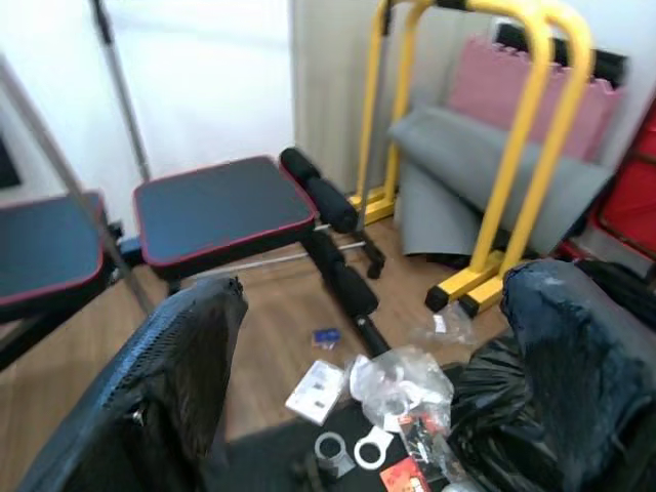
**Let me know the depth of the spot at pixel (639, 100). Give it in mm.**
944 millimetres

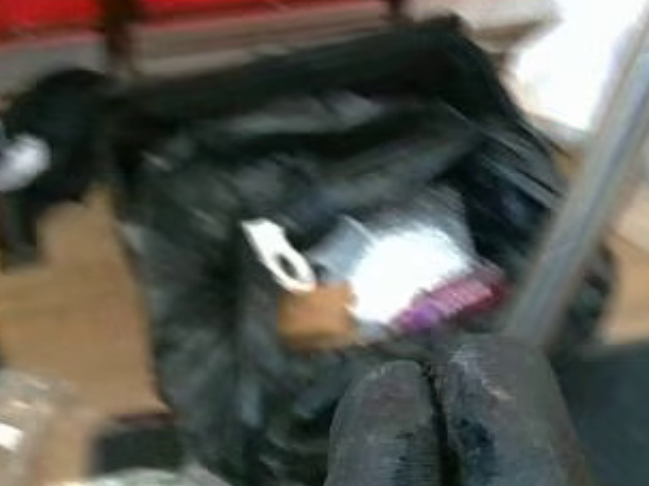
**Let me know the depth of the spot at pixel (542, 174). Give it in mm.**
878 millimetres

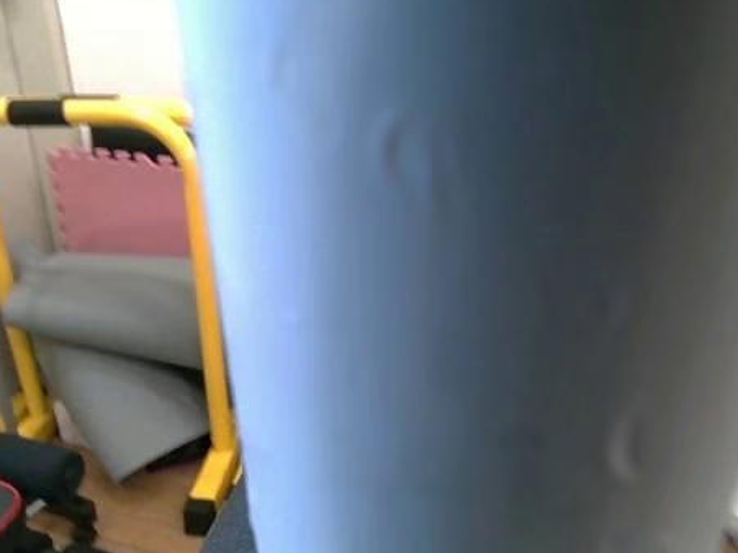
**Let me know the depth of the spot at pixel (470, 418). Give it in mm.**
83 millimetres

